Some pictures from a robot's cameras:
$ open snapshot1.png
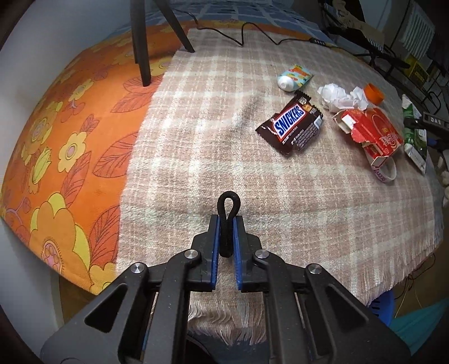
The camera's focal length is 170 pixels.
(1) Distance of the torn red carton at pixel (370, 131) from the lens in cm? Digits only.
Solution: 14.0
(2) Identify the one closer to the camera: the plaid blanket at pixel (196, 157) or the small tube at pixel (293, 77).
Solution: plaid blanket
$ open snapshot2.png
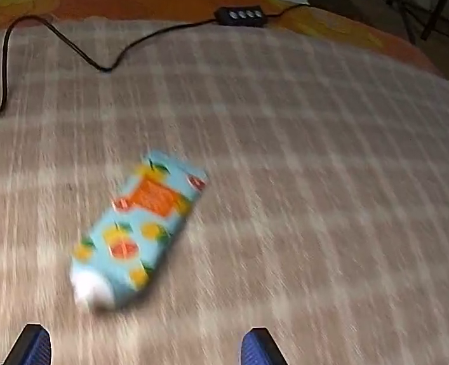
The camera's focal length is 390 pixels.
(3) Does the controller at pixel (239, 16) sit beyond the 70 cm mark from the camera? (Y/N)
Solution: N
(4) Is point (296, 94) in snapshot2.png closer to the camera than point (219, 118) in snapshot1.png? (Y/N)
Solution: N
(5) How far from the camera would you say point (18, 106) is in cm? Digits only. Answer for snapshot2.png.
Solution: 23.2
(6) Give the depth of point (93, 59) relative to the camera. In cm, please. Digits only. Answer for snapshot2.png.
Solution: 28.0
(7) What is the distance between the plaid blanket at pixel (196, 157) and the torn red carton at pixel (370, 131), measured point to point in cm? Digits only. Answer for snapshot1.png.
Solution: 19.6
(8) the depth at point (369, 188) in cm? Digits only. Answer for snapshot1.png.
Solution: 15.2
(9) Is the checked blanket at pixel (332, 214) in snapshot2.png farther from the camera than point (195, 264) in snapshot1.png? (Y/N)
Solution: Y
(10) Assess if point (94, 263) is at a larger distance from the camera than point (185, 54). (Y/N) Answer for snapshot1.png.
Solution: N
